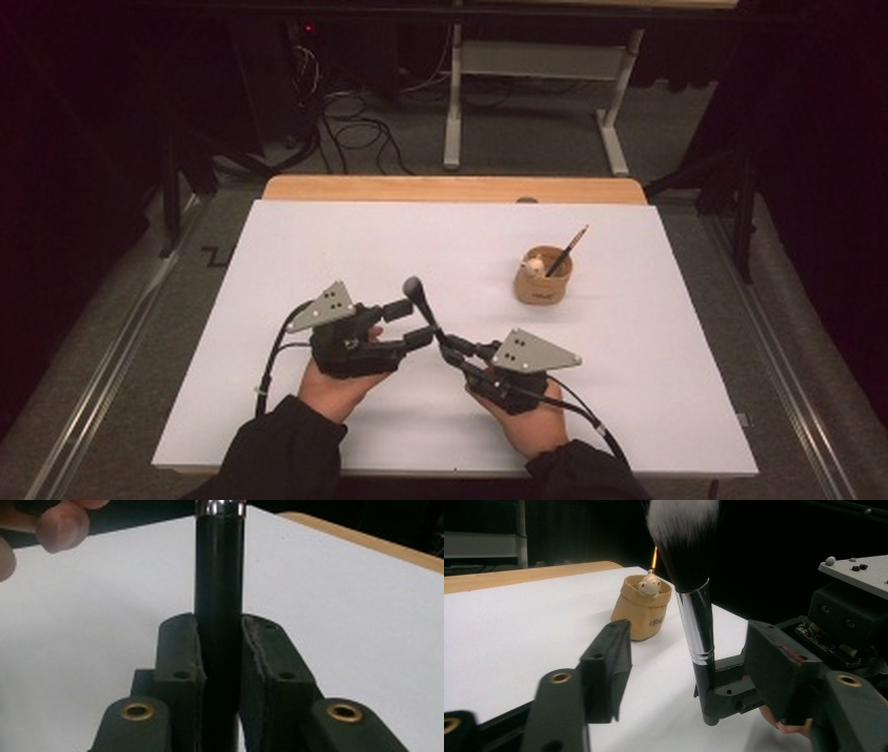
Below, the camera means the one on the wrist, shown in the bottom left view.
Q1. Which one is more distant from the lens: the point at (x=338, y=603) or the handle seen at (x=217, y=579)?
A1. The point at (x=338, y=603).

Q2. What's the distance to the point at (x=437, y=633) from the camera position?
A2. Around 12.8 inches.

Q3. 39 inches — is the point at (x=74, y=564) closer than that to the camera? Yes or no?
A3. Yes.

